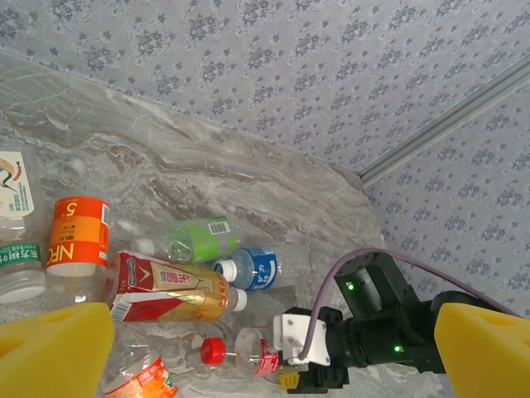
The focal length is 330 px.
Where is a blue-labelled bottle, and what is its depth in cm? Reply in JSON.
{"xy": [254, 269], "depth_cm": 46.5}
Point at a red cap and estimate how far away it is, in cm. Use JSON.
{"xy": [214, 347], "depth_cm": 38.8}
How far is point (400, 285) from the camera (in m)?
0.361
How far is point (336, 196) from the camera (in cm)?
83.1
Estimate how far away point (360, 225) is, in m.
0.834
